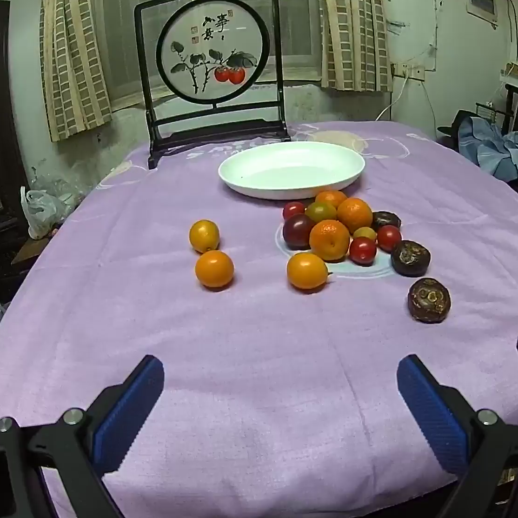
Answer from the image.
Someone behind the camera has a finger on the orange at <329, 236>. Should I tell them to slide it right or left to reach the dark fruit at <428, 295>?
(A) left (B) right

(B)

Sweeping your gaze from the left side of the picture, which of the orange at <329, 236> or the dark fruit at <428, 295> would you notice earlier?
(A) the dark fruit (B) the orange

(B)

